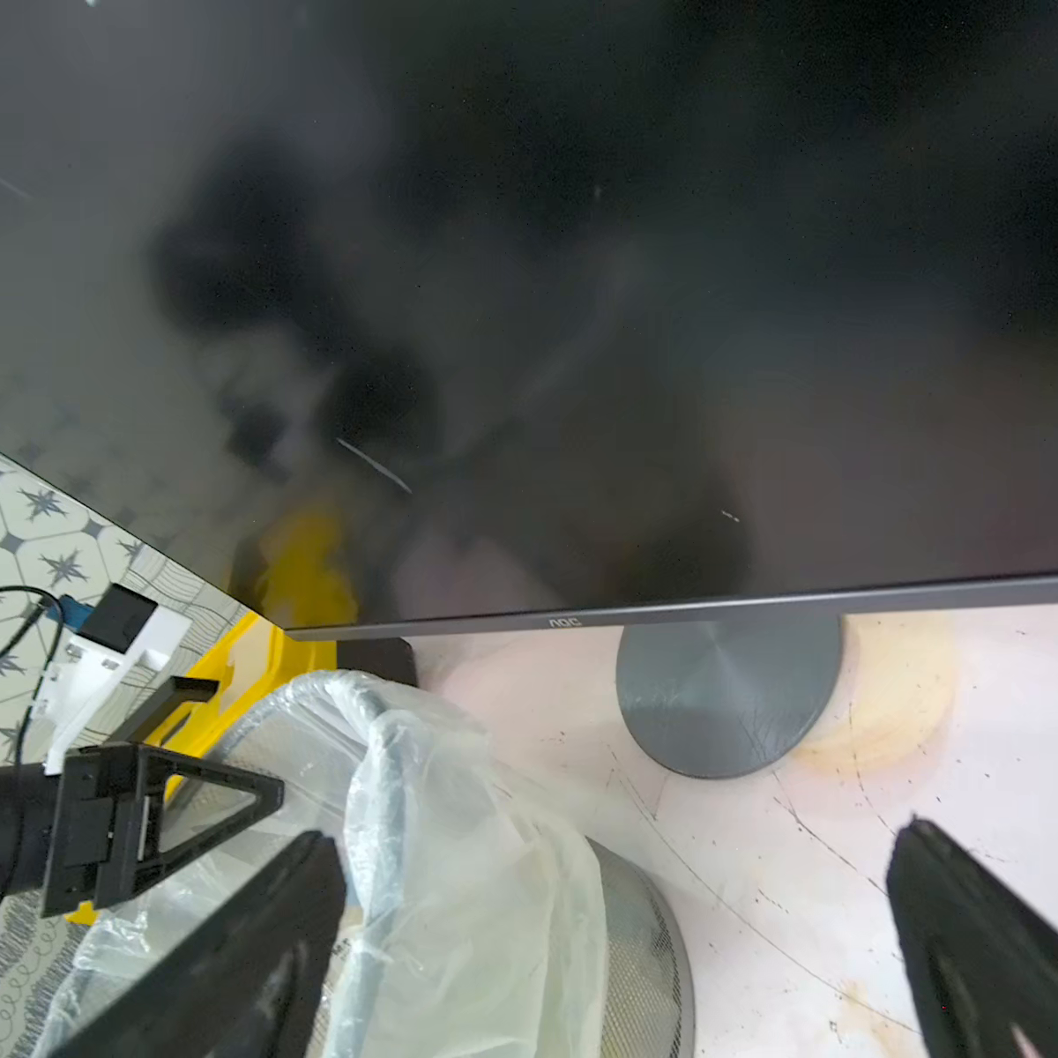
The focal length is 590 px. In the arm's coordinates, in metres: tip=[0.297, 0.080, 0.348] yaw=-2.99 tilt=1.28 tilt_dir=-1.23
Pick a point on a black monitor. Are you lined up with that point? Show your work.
Black monitor: at (537, 314)
Going straight down, the gripper lands at: (982, 1042)
Error right in the picture ≈ -0.015 m
Error up in the picture ≈ 0.143 m
Picture right, in the arm's axes = (cos(yaw), sin(yaw)) = (cos(-2.99), sin(-2.99)) = (-0.989, -0.151)
Picture up, in the arm's axes = (-sin(yaw), cos(yaw)) = (0.151, -0.989)
Move = error right · picture right + error up · picture up = -0.015 · (-0.989, -0.151) + 0.143 · (0.151, -0.989) = (0.036, -0.139) m
Target = tip + move = (0.297, 0.080) + (0.036, -0.139) = (0.333, -0.059) m
Length of the move = √(0.036² + (-0.139)²) = 0.144 m
Lined up (within 0.02 m)? 0.144 ≥ 0.02, so no
